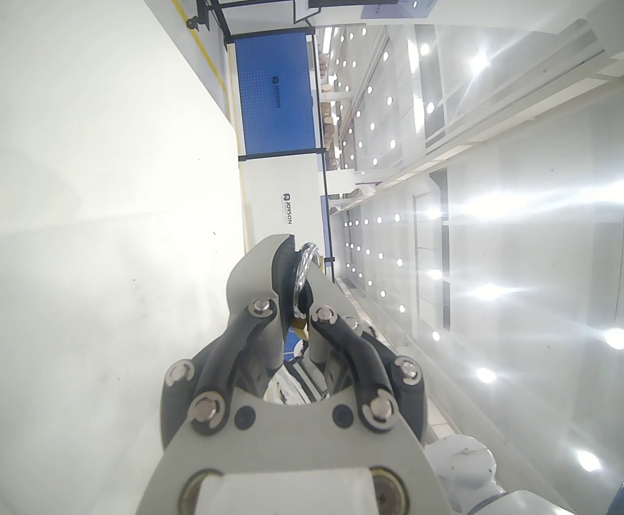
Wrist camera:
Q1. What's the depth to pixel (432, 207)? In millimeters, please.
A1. 5005 millimeters.

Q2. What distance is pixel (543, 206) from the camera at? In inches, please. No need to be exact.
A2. Close to 107 inches.

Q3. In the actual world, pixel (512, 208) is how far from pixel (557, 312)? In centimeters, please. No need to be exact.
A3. Approximately 147 centimeters.

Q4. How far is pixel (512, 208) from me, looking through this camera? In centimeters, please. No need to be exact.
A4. Its depth is about 313 centimeters.

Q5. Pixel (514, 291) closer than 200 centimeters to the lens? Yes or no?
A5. No.

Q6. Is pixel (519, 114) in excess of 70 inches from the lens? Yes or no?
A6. Yes.

